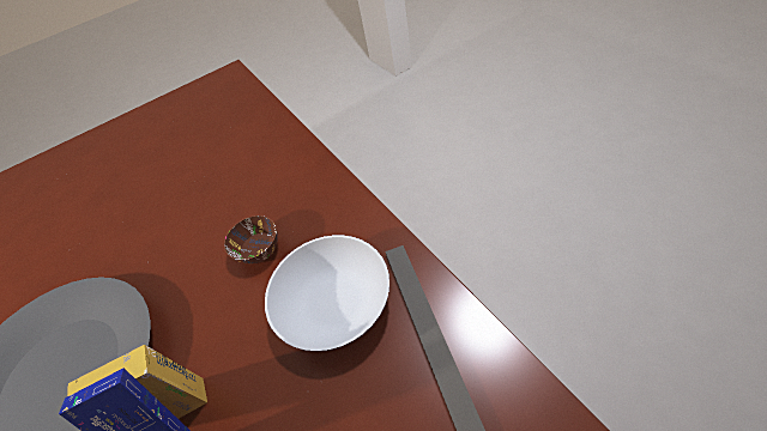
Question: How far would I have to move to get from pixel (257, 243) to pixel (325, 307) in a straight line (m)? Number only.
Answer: 0.162

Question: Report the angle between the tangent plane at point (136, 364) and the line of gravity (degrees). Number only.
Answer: 90

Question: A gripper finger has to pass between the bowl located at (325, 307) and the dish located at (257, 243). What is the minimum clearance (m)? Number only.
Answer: 0.043

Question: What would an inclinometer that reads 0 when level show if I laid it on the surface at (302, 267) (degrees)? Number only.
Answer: 47

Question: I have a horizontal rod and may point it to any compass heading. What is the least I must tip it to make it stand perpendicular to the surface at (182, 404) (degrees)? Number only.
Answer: 0

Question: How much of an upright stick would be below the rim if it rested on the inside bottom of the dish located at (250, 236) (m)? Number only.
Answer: 0.028

